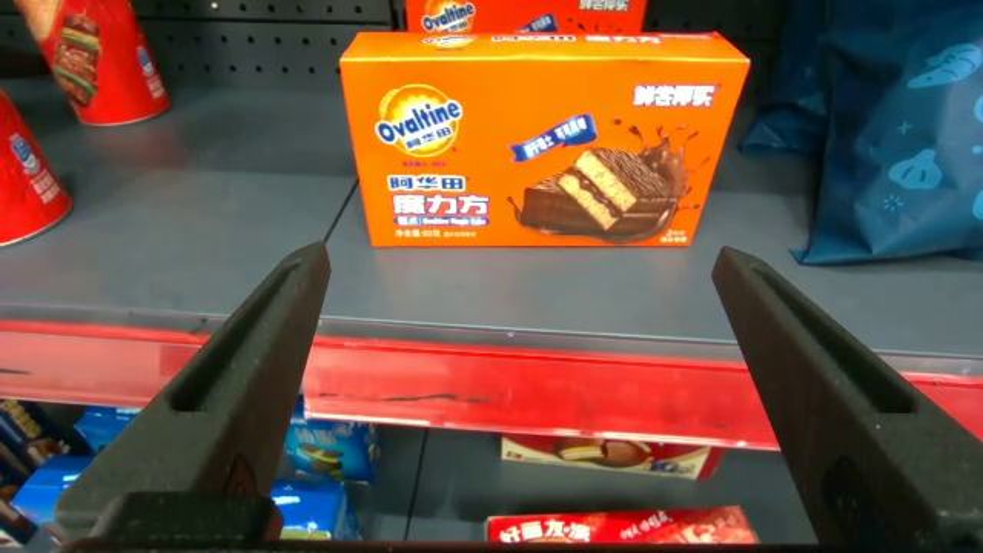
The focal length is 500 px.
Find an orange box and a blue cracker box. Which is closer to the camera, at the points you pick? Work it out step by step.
Orange box: pixel (538, 139), depth ≈ 24.5 cm
Blue cracker box: pixel (312, 501), depth ≈ 48.7 cm
Comparison: 24.5 < 48.7
Closer: orange box
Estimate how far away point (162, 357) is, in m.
0.236
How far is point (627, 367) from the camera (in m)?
0.229
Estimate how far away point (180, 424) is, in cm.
7.0
